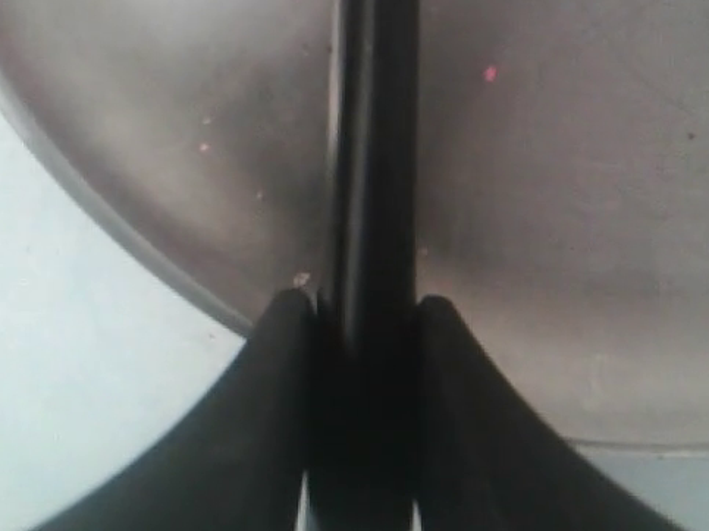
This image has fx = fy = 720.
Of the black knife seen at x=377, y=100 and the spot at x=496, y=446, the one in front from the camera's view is the spot at x=496, y=446.
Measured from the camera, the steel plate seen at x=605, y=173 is 13.2 centimeters away.
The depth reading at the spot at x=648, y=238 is 13.5 centimeters.
